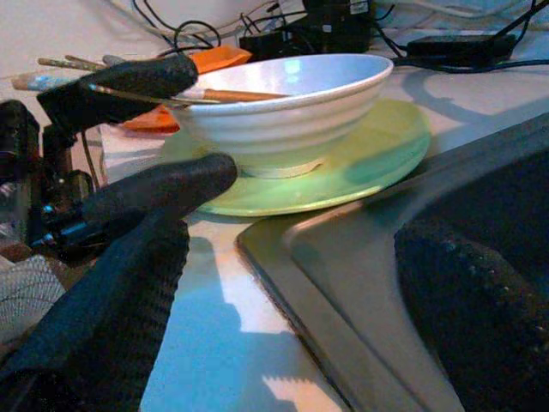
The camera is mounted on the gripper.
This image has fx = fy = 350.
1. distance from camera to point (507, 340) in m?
approximately 0.060 meters
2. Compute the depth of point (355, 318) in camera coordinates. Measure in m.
approximately 0.146 meters
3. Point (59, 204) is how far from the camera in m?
approximately 0.139 meters
